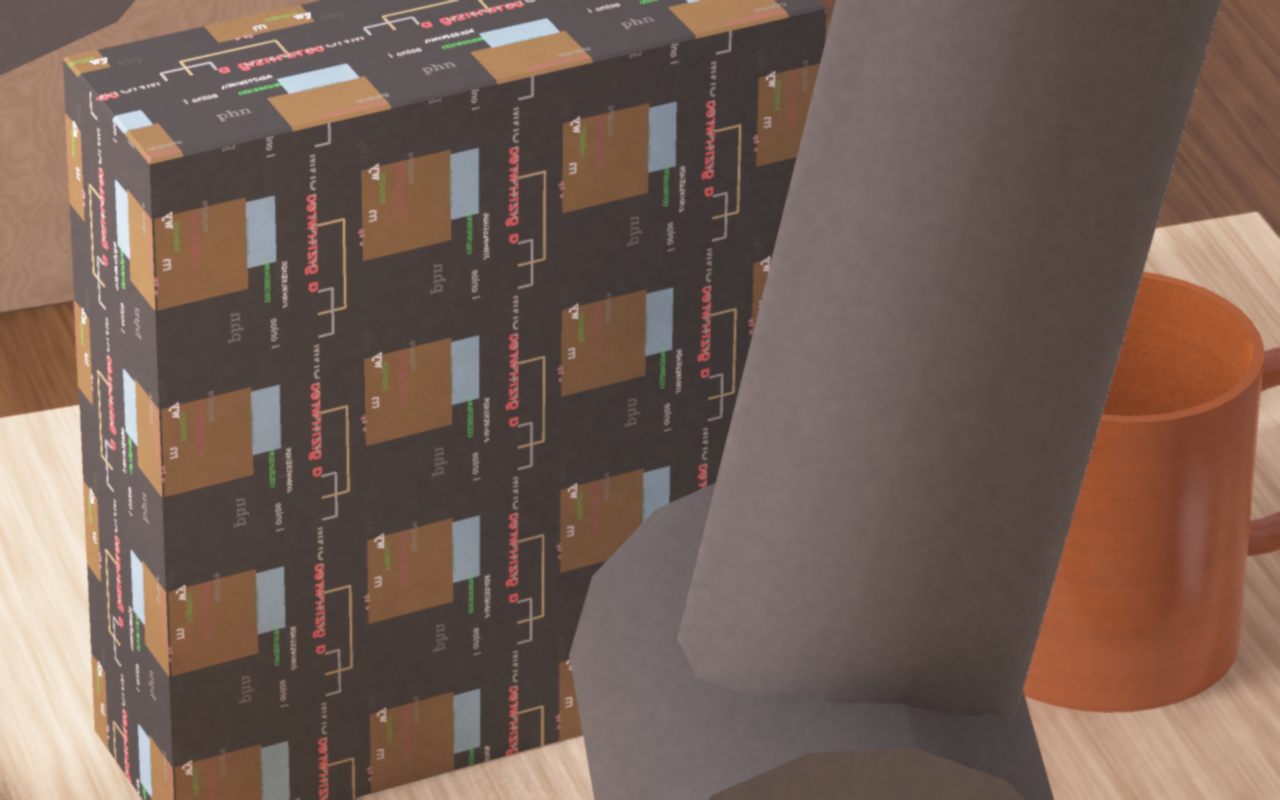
### Camera distance of the box at (401, 360)? (in meters)
1.43

### closer one? the spot at (981, 101) / the spot at (422, 409)
spot at (981, 101)

### How far from the spot at (692, 571) is the spot at (422, 409)? (in meters)
0.13

### I need the actual distance from the spot at (596, 430) to the box at (401, 360), not the on-screen one. (in meters)
0.06

